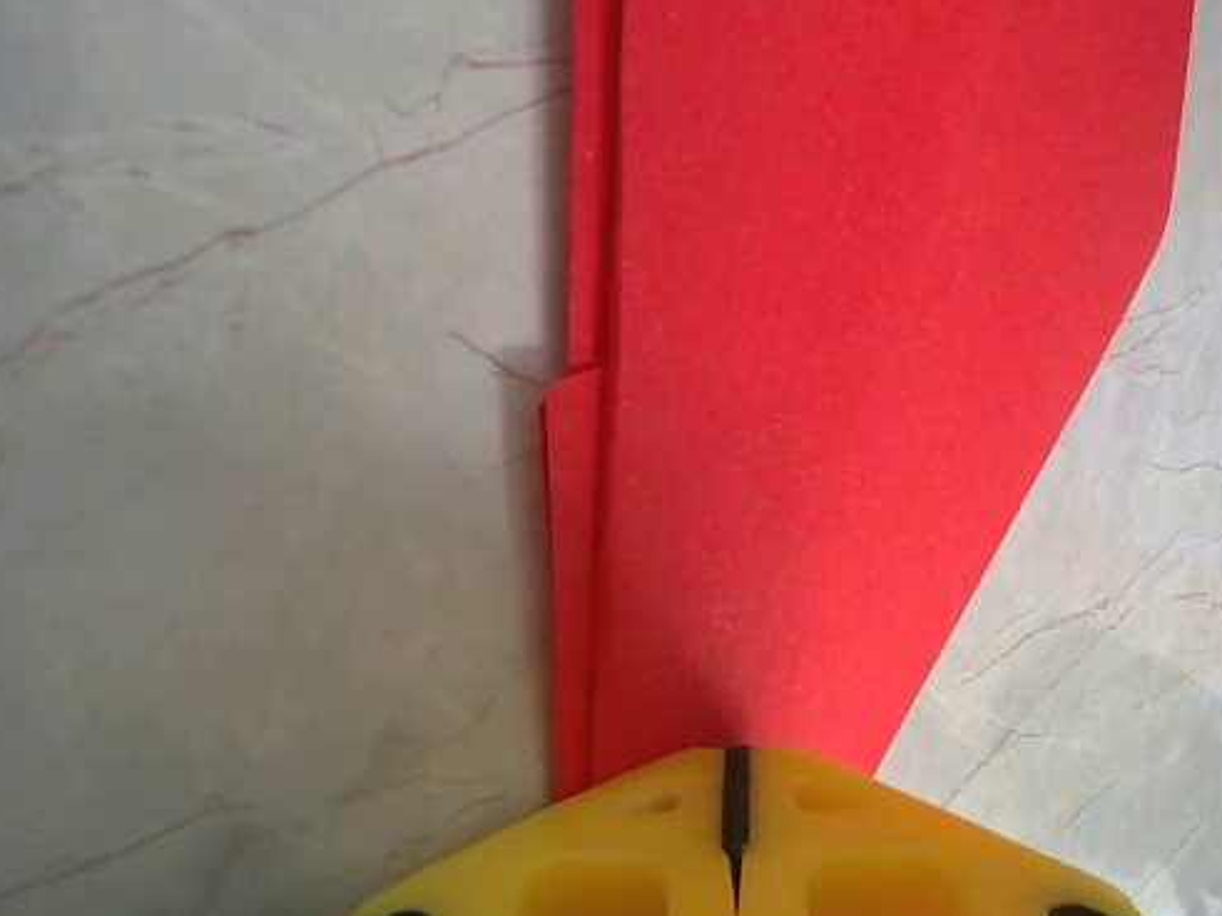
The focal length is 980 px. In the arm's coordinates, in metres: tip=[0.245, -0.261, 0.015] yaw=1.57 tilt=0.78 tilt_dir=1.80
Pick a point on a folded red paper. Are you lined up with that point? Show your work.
Folded red paper: at (867, 282)
Going straight down, the gripper lands at: (716, 790)
Offset right in the image ~ 0.018 m
Offset up in the image ~ 0.048 m
Image right, in the arm's axes = (cos(yaw), sin(yaw)) = (cos(1.57), sin(1.57)) = (0.001, 1.000)
Image up, in the arm's axes = (-sin(yaw), cos(yaw)) = (-1.000, 0.001)
Move = offset right * image right + offset up * image up = 0.018 * (0.001, 1.000) + 0.048 * (-1.000, 0.001) = (-0.048, 0.018) m
Target = tip + move = (0.245, -0.261) + (-0.048, 0.018) = (0.197, -0.243) m
Distance to move = sqrt((-0.048)**2 + 0.018**2) = 0.051 m
Lined up (within 0.02 m)? 0.051 >= 0.02, so no
